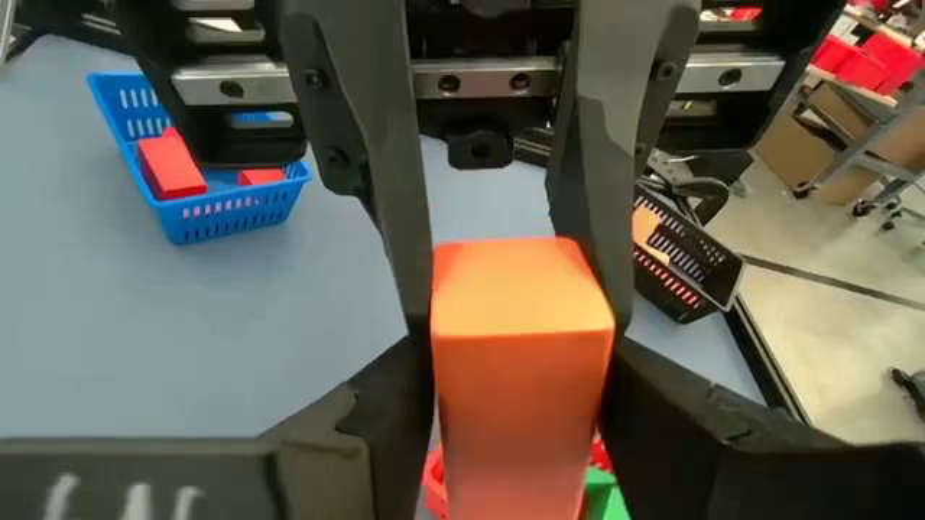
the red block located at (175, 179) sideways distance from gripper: 21.9 cm left
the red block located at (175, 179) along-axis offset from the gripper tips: 23.8 cm
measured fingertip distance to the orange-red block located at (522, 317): 3.0 cm
